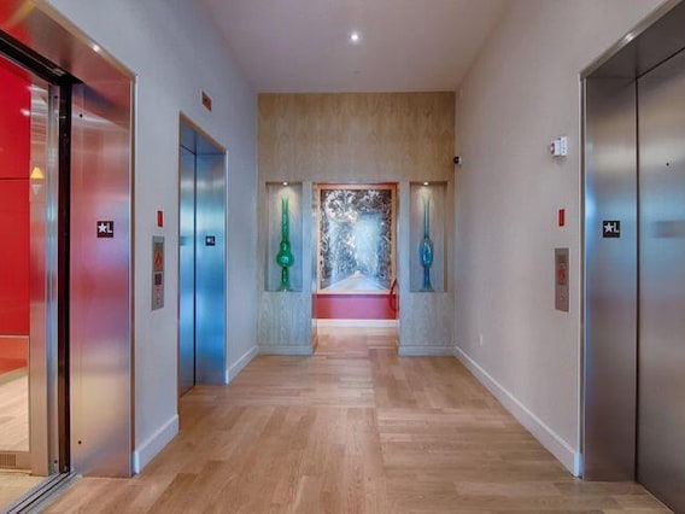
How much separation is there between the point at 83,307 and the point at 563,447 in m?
3.23

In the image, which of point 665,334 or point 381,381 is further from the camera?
point 381,381

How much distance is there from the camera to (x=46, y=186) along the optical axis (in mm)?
2501

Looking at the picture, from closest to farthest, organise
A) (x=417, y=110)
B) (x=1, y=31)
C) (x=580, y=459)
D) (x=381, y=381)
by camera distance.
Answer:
(x=1, y=31), (x=580, y=459), (x=381, y=381), (x=417, y=110)

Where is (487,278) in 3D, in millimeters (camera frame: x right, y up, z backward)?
(1526, -220, -4188)

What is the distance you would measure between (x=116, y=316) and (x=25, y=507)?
1.07 meters

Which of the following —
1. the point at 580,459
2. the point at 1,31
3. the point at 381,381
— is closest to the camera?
the point at 1,31

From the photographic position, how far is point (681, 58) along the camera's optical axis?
2.09 meters

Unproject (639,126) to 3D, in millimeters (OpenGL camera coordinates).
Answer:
(1767, 778, -2361)

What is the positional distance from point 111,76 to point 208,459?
2.53 m

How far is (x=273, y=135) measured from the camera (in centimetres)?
561

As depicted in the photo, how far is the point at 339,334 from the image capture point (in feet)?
23.0

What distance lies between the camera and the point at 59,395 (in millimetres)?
2526

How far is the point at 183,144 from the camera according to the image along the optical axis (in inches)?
154

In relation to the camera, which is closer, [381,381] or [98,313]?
[98,313]

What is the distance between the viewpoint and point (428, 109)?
5528 mm

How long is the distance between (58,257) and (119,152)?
77 centimetres

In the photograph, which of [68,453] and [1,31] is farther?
[68,453]

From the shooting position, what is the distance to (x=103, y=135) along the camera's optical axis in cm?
253

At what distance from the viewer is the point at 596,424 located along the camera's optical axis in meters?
2.42

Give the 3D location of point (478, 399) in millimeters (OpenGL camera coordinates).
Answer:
(1311, -1378, -3854)

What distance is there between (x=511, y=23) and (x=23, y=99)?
428 cm

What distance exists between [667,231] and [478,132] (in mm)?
2646
